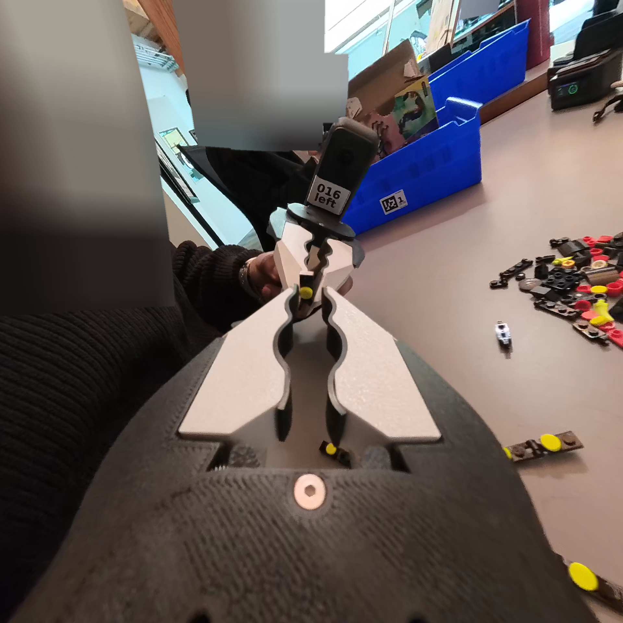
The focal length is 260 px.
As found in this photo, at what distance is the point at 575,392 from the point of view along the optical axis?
16.0 centimetres

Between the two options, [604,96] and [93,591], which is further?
[604,96]

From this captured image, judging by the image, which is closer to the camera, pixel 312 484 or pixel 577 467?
pixel 312 484

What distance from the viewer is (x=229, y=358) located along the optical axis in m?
0.09

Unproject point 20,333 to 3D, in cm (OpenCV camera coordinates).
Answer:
(-19.0, 1.4, 17.1)

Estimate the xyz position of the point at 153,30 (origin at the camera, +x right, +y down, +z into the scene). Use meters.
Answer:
(-2.625, -4.674, 4.355)

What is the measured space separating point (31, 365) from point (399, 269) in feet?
1.18

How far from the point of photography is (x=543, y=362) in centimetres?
18.1

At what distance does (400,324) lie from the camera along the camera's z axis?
275 mm

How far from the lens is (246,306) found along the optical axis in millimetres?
381

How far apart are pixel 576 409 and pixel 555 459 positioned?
0.03m

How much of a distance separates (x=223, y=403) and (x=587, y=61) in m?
0.70

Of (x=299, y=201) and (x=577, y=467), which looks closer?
(x=577, y=467)

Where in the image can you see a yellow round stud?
(305,292)

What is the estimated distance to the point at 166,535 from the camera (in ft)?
0.14

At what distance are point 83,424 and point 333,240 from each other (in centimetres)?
23.4

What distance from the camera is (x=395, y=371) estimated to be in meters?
0.08

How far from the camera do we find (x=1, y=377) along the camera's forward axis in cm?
15.4
